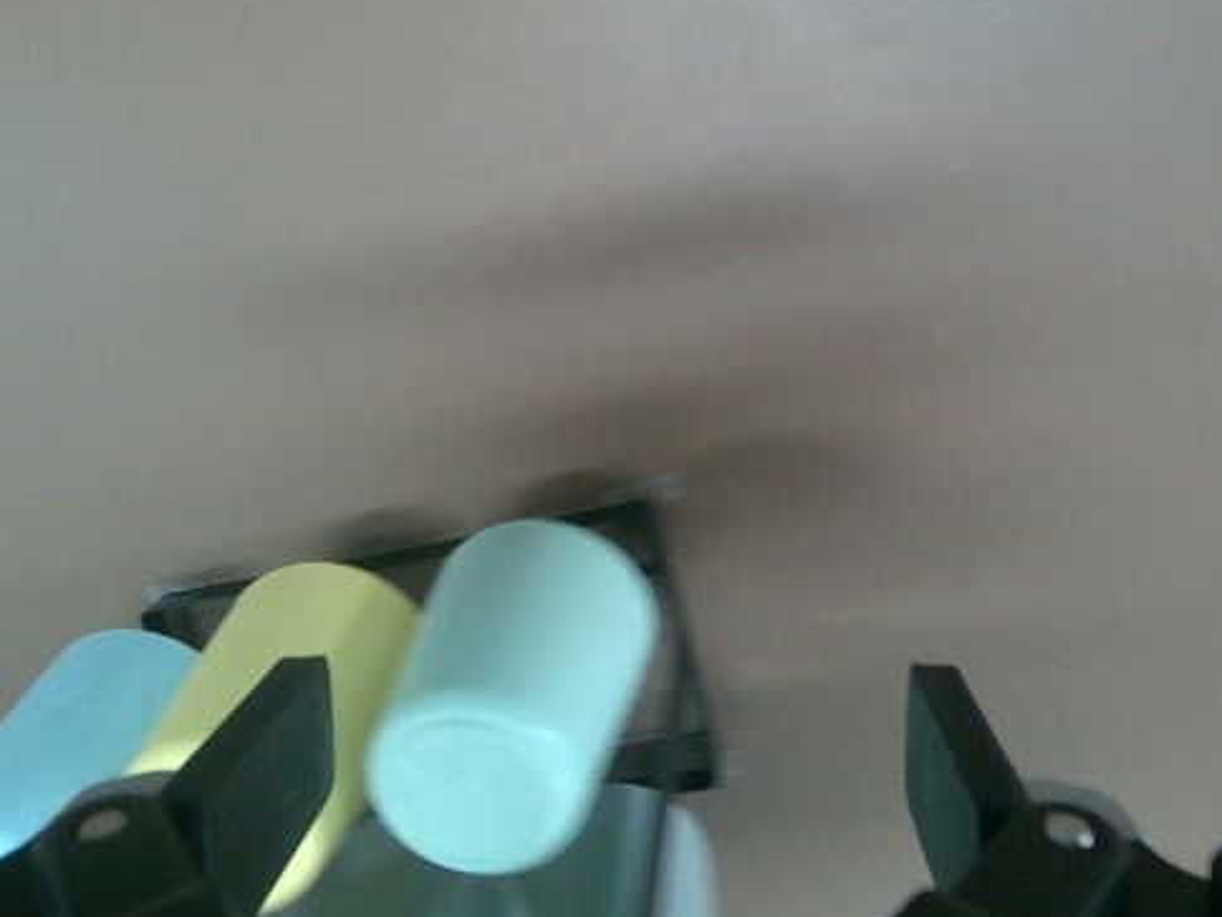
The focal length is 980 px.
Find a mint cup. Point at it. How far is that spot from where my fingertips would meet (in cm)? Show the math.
Where the fingertips would meet: pixel (628, 685), depth ≈ 16.4 cm
Mint cup: pixel (521, 678), depth ≈ 26.0 cm
Ahead = object depth - fingertip depth = 26.0 - 16.4 = 9.6 cm
Right of the fingertips ≈ -3.5 cm
Down from the fingertips ≈ 3.3 cm
Total distance = sqrt(ahead^2 + right^2 + down^2) = sqrt(9.6^2 + (-3.5)^2 + 3.3^2) = 10.7 cm
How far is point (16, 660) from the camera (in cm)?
43.7
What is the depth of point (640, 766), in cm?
42.7
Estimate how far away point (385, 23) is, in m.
0.368
